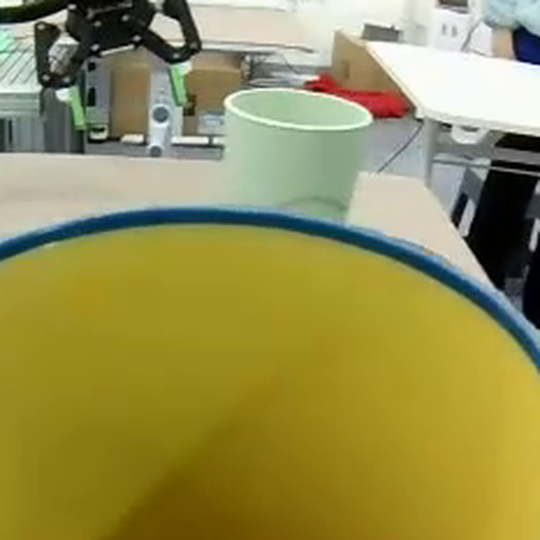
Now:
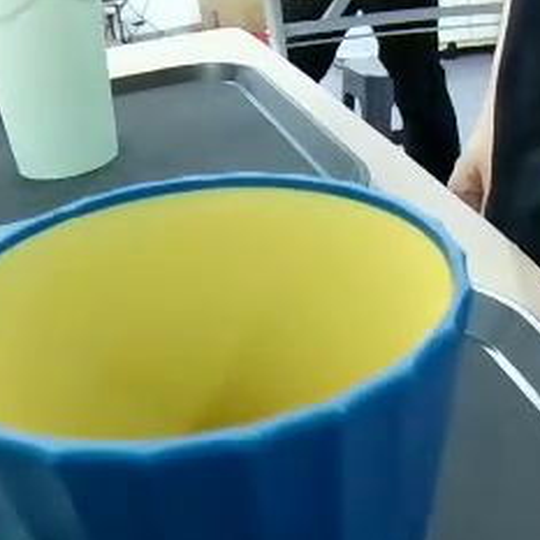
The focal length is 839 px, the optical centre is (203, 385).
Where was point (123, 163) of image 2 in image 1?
hidden
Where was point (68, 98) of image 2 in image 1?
hidden
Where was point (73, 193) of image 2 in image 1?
hidden
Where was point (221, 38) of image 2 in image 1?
[405, 188]
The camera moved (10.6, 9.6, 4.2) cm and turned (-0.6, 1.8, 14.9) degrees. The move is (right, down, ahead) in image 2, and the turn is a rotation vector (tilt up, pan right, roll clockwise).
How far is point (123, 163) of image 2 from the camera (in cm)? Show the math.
Same point in image 1: hidden, so can't triangulate
Depth by eye ≈ 50.8 cm
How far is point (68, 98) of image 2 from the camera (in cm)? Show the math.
Same point in image 1: hidden, so can't triangulate
Depth by eye ≈ 47.7 cm
